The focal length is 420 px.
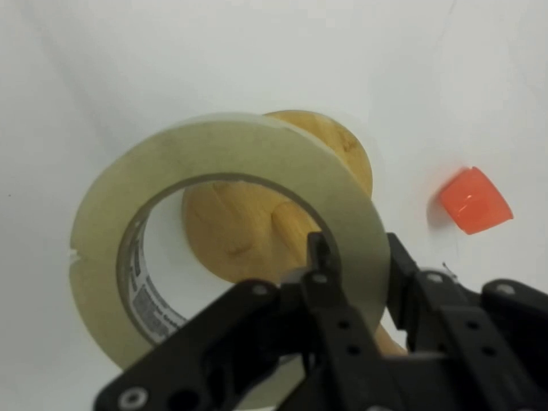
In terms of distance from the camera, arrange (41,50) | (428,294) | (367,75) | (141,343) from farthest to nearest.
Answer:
(367,75), (41,50), (141,343), (428,294)

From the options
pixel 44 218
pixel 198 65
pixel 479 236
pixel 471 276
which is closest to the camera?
pixel 198 65

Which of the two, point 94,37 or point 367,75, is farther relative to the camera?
point 367,75

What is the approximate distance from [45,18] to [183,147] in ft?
0.539

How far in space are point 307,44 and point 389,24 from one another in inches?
2.46

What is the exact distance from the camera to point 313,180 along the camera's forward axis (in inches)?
5.34

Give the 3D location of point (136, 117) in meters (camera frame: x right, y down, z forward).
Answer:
(-0.091, -0.058, 0.277)

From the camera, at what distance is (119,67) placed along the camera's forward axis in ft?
0.843

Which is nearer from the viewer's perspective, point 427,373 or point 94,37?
point 427,373

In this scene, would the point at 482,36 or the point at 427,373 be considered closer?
the point at 427,373

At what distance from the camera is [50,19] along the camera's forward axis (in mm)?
232

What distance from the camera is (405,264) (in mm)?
139

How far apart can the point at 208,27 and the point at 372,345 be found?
0.757 ft

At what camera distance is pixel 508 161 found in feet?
1.355

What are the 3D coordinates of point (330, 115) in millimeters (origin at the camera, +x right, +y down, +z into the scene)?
(44, -70, 324)

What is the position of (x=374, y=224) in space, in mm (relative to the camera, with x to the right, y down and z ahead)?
(34, 6, 142)

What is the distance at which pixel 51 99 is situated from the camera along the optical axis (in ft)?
0.833

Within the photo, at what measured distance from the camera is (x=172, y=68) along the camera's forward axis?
0.878 feet

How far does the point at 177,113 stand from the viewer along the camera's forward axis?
28.4cm

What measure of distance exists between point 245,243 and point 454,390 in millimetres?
268

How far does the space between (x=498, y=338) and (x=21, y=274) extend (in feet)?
1.053

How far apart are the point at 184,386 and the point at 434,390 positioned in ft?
0.168

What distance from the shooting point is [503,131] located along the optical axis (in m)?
0.390
